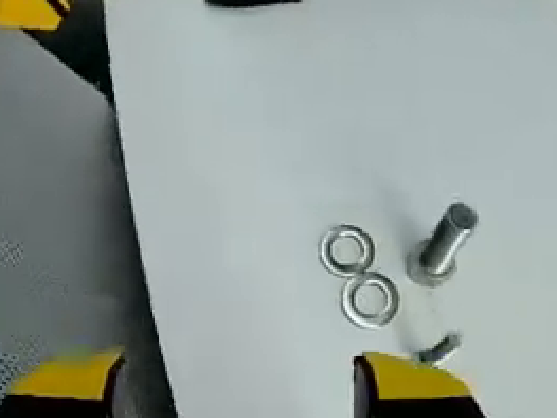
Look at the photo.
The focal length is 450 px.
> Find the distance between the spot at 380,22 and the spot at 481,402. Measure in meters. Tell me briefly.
Best guess: 0.355 m.
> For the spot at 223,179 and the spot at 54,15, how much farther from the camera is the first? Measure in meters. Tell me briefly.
Around 0.110 m deeper.
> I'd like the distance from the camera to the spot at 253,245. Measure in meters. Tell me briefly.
Around 0.302 m.
